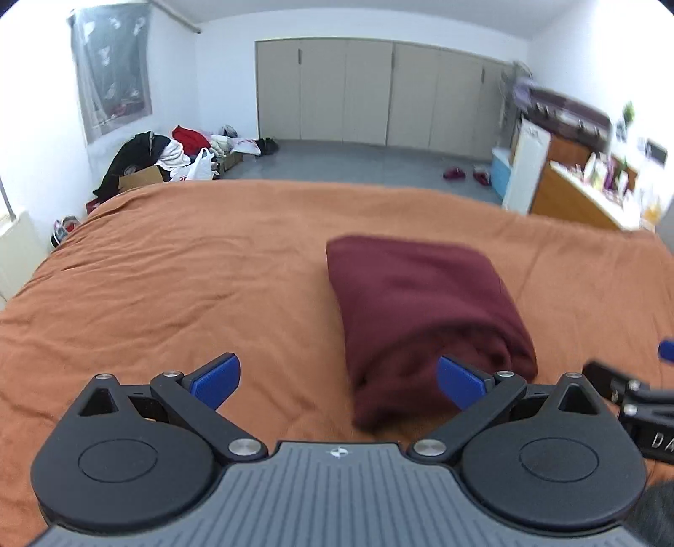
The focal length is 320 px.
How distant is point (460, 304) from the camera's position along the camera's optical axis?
0.318m

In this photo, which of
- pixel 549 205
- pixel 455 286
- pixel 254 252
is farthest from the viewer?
pixel 549 205

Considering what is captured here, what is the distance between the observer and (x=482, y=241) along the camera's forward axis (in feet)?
1.961

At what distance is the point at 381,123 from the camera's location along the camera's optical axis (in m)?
2.728

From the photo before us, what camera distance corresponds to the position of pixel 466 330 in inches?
11.16

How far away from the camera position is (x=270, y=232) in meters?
0.576

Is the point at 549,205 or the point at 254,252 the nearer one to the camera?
the point at 254,252

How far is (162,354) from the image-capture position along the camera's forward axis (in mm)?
353

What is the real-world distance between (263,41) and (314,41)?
0.497 meters

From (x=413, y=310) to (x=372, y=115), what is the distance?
9.430 feet

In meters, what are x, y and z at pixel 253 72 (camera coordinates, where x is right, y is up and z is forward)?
(-0.837, 2.010, 2.501)

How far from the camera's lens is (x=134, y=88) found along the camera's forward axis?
5.693 feet

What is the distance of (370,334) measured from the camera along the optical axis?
296mm

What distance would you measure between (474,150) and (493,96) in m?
0.604

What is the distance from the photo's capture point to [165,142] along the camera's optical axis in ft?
6.346

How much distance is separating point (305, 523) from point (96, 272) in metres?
0.610

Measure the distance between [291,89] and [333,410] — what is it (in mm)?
3038

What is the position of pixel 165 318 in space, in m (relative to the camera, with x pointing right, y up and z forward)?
(-0.249, -0.056, 0.401)

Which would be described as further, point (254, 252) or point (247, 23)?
point (247, 23)

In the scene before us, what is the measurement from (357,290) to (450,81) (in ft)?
9.431

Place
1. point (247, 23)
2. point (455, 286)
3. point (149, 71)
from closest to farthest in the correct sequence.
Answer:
point (455, 286) → point (149, 71) → point (247, 23)

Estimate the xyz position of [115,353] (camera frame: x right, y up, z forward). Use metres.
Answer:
(-0.307, -0.101, 0.342)

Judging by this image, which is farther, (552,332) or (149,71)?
(149,71)
